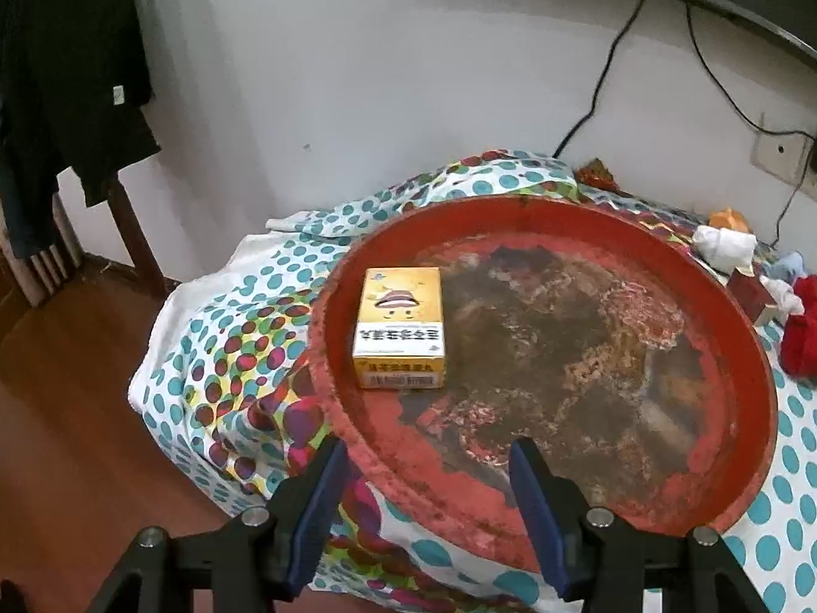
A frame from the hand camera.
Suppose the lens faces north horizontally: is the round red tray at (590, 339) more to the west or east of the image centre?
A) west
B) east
B
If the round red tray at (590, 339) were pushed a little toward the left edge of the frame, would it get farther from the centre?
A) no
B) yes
A
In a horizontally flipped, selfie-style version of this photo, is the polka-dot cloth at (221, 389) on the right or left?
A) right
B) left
A
